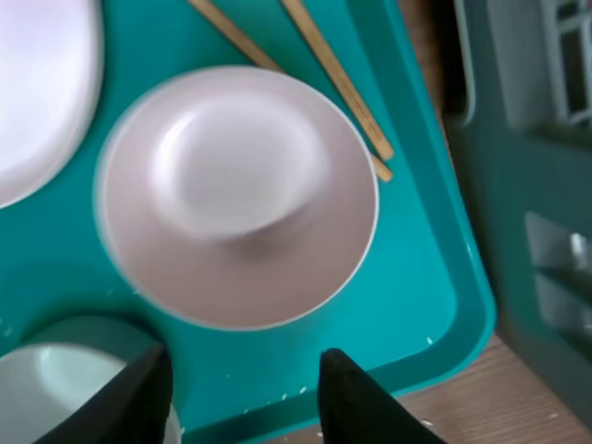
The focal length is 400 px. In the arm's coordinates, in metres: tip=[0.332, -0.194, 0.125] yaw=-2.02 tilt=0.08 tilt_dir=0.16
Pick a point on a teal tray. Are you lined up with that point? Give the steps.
Teal tray: pixel (5, 270)
Spot straight below the gripper: (256, 200)
Error right in the image ≈ -0.154 m
Error up in the image ≈ -0.054 m
Image right, in the arm's axes = (cos(yaw), sin(yaw)) = (cos(-2.02), sin(-2.02)) = (-0.434, -0.901)
Image up, in the arm's axes = (-sin(yaw), cos(yaw)) = (0.901, -0.434)
Move = error right * image right + error up * image up = -0.154 * (-0.434, -0.901) + (-0.054) * (0.901, -0.434) = (0.018, 0.162) m
Target = tip + move = (0.332, -0.194) + (0.018, 0.162) = (0.350, -0.032) m
Distance to move = sqrt(0.018^2 + 0.162^2) = 0.163 m
Lined up (within 0.02 m)? 0.163 >= 0.02, so no
